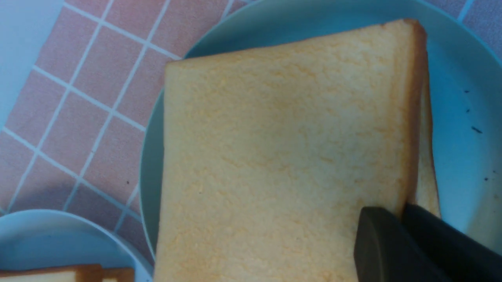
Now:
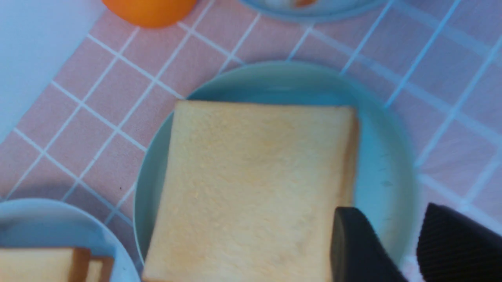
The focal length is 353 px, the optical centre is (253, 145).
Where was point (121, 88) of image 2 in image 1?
[110, 61]
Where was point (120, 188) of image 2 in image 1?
[127, 182]
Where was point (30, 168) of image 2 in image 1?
[27, 171]
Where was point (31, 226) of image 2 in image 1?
[35, 240]
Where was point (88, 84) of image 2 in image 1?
[72, 63]
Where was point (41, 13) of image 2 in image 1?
out of view
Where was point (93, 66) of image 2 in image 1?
[74, 40]
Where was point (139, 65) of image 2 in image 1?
[126, 29]
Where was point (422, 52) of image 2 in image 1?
out of view
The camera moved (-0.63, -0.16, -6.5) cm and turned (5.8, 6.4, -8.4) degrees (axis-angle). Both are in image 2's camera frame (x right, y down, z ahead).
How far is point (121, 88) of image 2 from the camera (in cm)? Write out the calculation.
In image 1: (110, 61)
Lens distortion: small
Without the rotation = (110, 61) rotated by (-5.8, -6.4, 8.4) degrees = (78, 71)
Shift in x = 78 - 121 = -43 px
Pixels from centre = 78 - 253 = -175 px
Depth = (focal length · move right - pixels from centre · move ahead) / shift = (353 · (-0.63) - (-175) · (-6.5)) / (-43) = (-222.39 - 1137.5) / (-43) = -1359.89 / (-43) = 31.6 cm
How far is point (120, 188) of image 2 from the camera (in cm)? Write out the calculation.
In image 1: (127, 182)
Lens distortion: small
Without the rotation = (127, 182) rotated by (-5.8, -6.4, 8.4) degrees = (71, 198)
Shift in x = 71 - 120 = -49 px
Pixels from centre = 71 - 253 = -182 px
Depth = (focal length · move right - pixels from centre · move ahead) / shift = (353 · (-0.63) - (-182) · (-6.5)) / (-49) = (-222.39 - 1183) / (-49) = -1405.39 / (-49) = 28.7 cm
